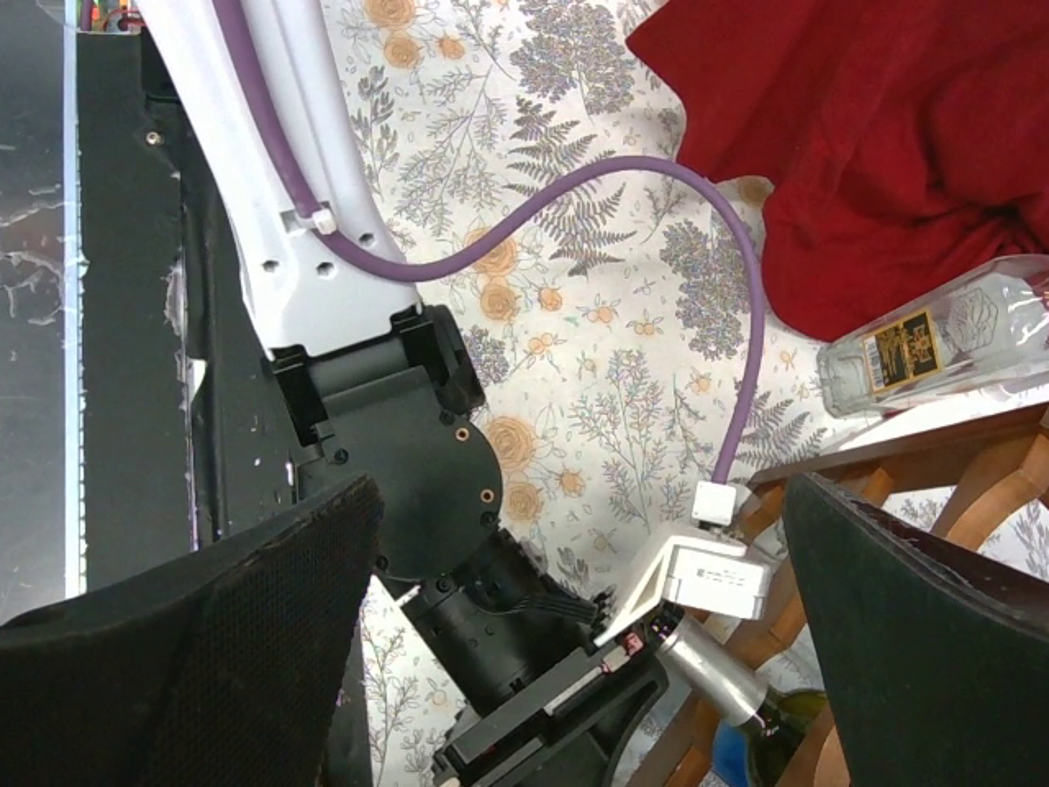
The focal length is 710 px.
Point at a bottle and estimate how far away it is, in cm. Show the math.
Location: (999, 327)
Opposite edges: (1005, 255), (1037, 373)
Size in pixels = sqrt((1037 - 1005)**2 + (373 - 255)**2) = 122 px
Physical size ~ 7.4 cm
Depth = focal length * physical size / size in pixels = 710 * 7.4 / 122 = 43.1 cm
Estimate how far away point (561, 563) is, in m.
0.500
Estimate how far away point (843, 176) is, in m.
0.538
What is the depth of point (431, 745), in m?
0.452
